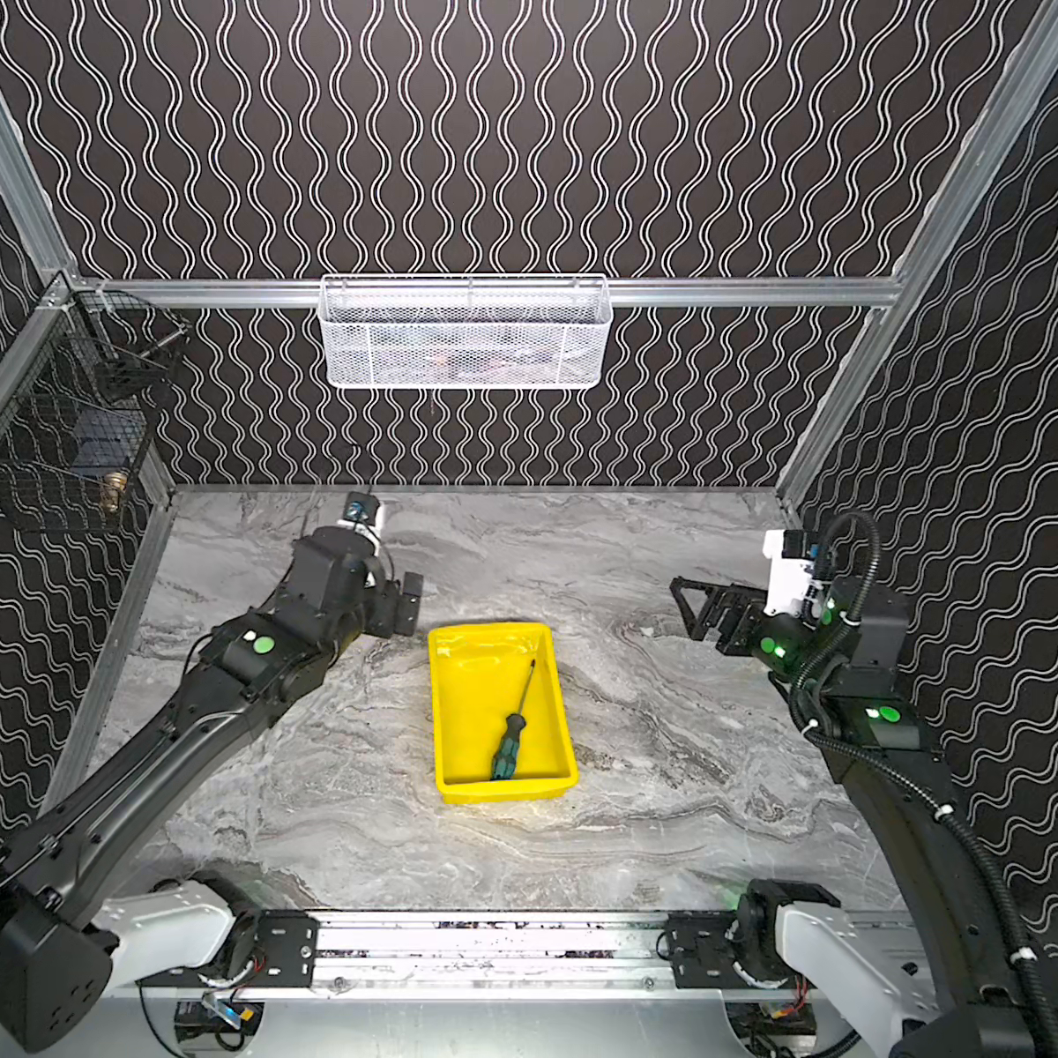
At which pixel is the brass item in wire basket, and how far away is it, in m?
(110, 489), 0.836 m
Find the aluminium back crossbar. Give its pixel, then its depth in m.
(84, 290), 0.929 m
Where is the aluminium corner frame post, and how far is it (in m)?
(882, 329), 0.976 m
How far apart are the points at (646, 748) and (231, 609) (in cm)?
67.0
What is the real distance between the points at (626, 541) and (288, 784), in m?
0.684
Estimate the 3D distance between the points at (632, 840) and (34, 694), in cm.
81.3
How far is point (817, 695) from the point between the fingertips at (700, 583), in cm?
21.3
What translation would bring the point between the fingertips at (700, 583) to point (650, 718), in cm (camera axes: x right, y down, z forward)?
-0.5, 20.1, 17.1
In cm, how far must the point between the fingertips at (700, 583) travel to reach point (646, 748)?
27.6
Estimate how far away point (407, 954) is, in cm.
77.3
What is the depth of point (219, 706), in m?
0.488
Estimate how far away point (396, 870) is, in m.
0.820
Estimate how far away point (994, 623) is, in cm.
79.6
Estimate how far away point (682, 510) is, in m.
1.200
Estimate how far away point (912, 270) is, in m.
0.910
